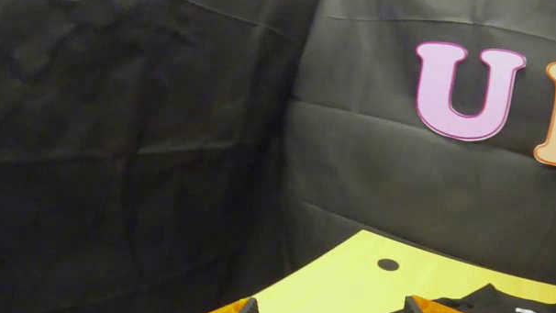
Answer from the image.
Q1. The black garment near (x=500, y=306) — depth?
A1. 0.332 m

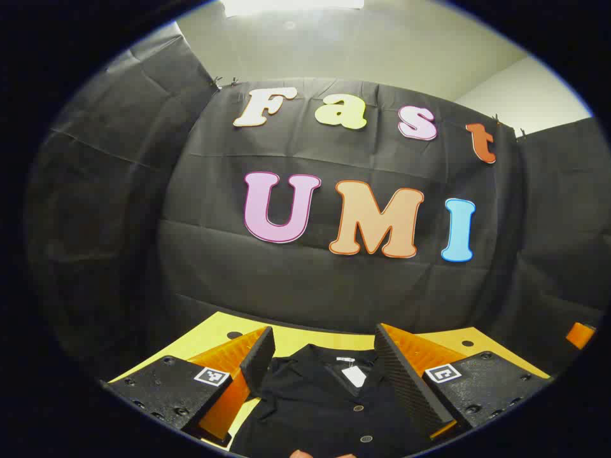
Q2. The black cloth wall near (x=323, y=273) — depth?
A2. 0.676 m

